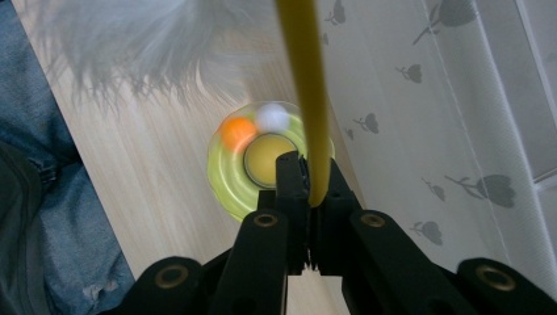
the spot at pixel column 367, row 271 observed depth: 6 centimetres
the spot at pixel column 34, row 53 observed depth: 30 centimetres
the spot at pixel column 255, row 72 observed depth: 31 centimetres
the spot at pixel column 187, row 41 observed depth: 30 centimetres
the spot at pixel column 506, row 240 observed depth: 15 centimetres
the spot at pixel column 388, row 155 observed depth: 24 centimetres
